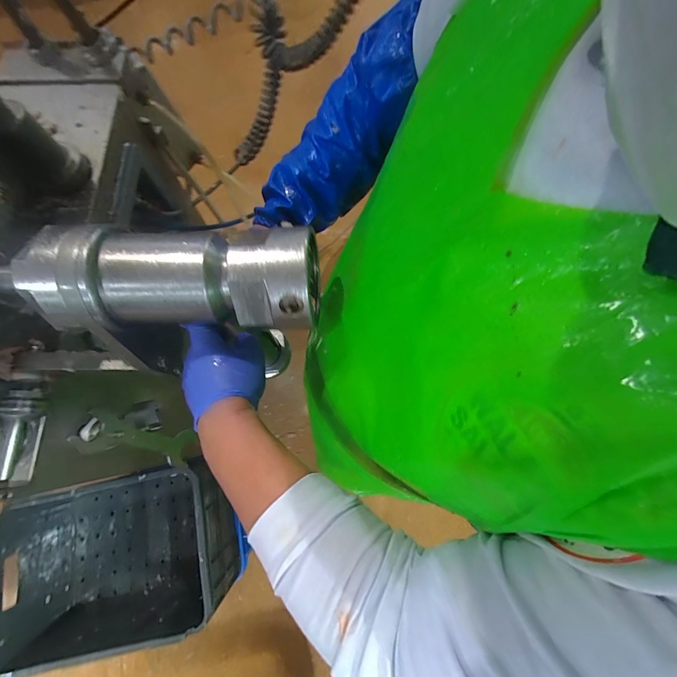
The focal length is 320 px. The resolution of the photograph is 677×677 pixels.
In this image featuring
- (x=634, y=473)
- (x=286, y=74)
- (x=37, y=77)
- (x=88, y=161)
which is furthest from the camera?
(x=286, y=74)

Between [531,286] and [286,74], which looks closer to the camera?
[531,286]

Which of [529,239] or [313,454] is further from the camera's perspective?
[313,454]

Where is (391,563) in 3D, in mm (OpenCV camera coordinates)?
(36, 154, 217)

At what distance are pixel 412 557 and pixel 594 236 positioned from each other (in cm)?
22.7

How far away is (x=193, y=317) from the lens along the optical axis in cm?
27.4

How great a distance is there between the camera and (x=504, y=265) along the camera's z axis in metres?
0.159

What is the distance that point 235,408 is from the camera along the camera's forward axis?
0.278 meters

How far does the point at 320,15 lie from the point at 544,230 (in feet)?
6.413

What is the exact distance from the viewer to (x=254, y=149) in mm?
1009

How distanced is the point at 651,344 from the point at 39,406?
54.0cm

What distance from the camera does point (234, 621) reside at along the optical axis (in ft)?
3.535

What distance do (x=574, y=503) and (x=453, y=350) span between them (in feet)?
0.280

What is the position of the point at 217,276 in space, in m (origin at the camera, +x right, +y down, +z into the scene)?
(-0.104, -0.052, 0.268)

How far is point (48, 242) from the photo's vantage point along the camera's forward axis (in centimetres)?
24.4

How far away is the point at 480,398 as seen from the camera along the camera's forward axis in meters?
0.163

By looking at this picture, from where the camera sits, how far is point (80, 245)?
0.819 feet

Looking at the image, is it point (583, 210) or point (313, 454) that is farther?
point (313, 454)

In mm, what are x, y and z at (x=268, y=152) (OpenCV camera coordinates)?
(-235, -610, 1047)

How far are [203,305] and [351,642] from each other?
0.258 m

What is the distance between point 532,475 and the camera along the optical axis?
13.6 centimetres

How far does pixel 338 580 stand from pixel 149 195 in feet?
2.500

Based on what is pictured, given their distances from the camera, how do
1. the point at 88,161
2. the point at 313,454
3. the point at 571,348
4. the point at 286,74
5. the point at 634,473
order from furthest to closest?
the point at 313,454, the point at 286,74, the point at 88,161, the point at 571,348, the point at 634,473
